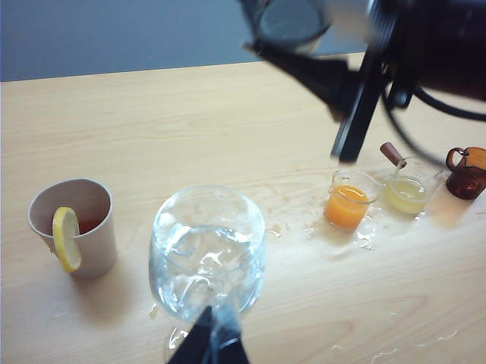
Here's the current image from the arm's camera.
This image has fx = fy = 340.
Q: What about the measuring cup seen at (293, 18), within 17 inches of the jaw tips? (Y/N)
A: Y
